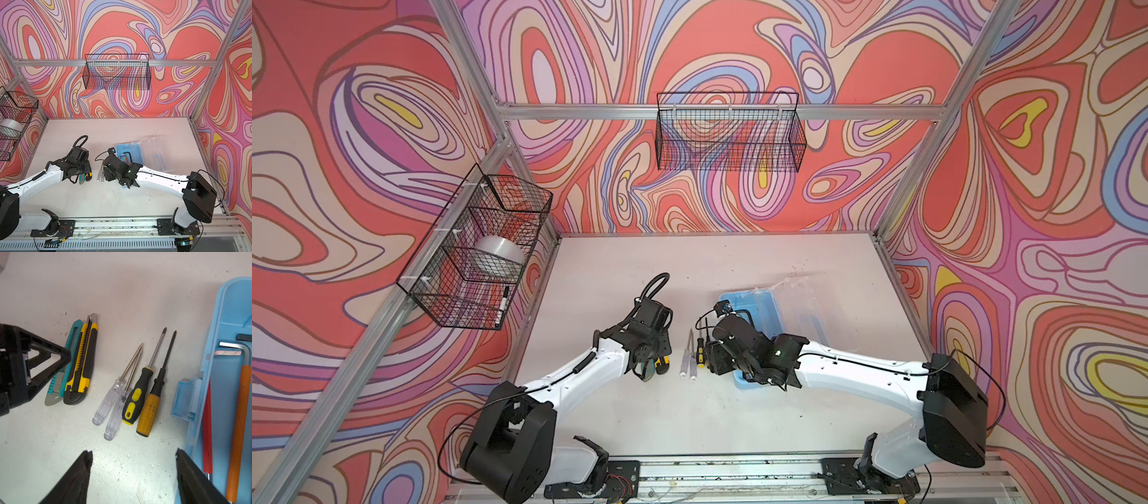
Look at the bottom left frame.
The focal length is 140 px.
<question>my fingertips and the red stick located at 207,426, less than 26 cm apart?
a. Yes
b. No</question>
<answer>a</answer>
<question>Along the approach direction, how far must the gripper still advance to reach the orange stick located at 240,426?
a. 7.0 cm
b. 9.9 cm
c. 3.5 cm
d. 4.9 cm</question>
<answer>a</answer>
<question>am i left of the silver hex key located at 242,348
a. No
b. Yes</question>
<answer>b</answer>
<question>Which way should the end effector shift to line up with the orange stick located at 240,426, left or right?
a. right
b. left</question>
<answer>a</answer>
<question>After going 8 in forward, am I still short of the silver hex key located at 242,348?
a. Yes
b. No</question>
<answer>b</answer>
